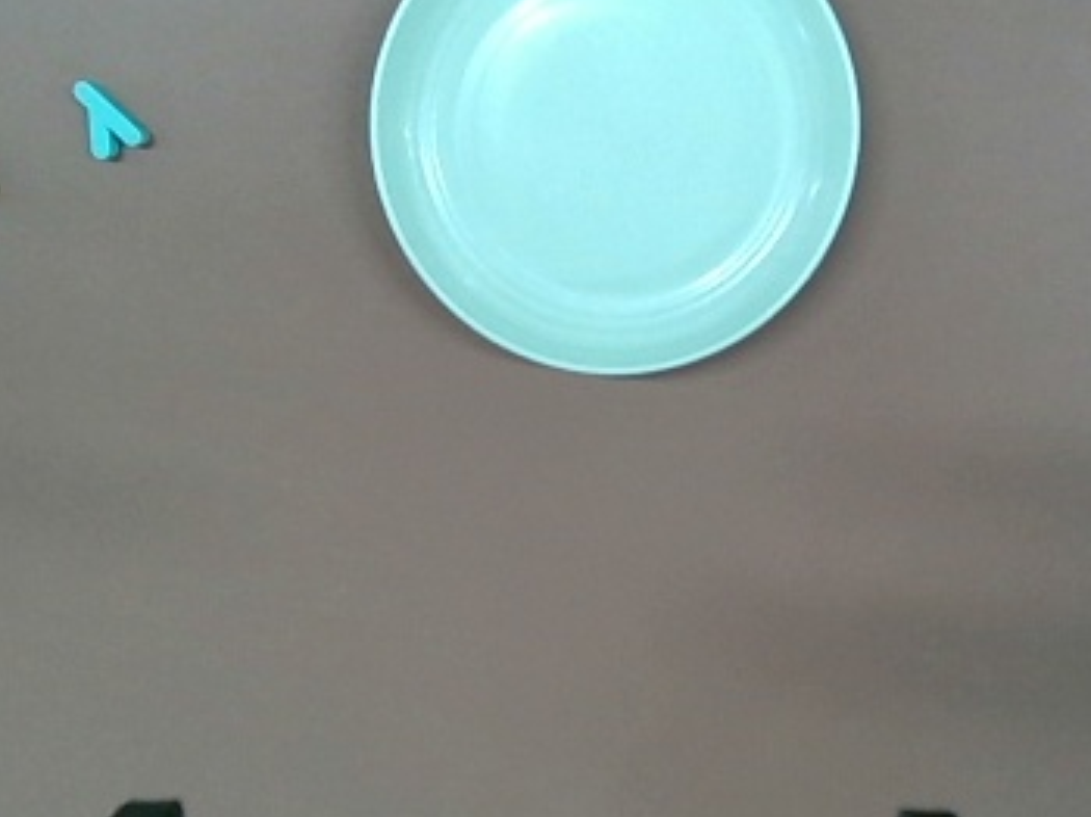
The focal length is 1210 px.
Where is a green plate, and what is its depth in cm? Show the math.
Location: (615, 120)
Opposite edges: (369, 126), (858, 126)
Size in the image = 858 - 369 = 489 px
Physical size ≈ 20.0 cm
Distance from the camera = focal length · physical size / size in the image = 1210 · 20.0 / 489 = 49.5 cm
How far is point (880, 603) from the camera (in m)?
0.56
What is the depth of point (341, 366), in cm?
54.2
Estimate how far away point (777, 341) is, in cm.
53.3
